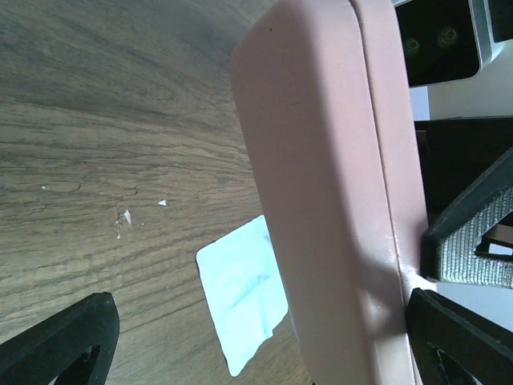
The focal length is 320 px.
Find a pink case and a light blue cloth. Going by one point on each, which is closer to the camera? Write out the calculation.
Pink case: pixel (319, 82), depth ~ 7.2 cm
Light blue cloth: pixel (239, 274), depth ~ 34.5 cm
Comparison: 7.2 < 34.5
Closer: pink case
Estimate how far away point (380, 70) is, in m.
0.080
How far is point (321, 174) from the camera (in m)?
0.081
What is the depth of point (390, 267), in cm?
8.8
